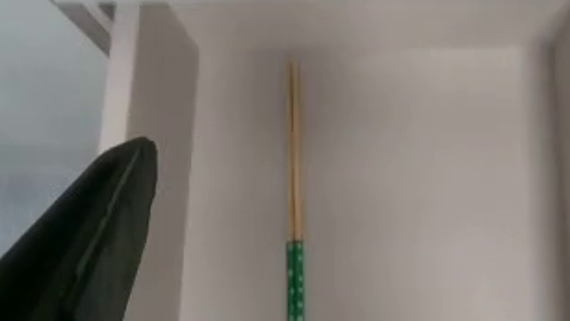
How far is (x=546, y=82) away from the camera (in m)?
0.492

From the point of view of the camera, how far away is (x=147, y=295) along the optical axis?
1.510 ft

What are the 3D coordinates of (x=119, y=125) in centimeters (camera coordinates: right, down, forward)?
(-11.3, -2.4, 43.1)

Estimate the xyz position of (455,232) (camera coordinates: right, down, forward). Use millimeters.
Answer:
(141, 60, 487)

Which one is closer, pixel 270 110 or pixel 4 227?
pixel 270 110

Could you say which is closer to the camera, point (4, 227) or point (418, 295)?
point (418, 295)

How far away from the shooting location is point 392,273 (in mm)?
490

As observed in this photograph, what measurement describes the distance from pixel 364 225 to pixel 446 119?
4.52 inches

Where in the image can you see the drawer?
[160,218]

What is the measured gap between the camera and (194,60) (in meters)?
0.539

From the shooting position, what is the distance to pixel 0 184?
97.3 centimetres

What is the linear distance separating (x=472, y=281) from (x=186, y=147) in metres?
0.265

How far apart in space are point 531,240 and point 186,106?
1.017 ft

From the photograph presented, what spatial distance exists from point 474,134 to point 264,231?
19.7cm

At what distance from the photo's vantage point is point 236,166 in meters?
0.536

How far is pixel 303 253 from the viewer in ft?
1.668

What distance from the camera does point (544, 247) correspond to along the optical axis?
470 millimetres

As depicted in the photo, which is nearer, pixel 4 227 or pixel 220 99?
pixel 220 99
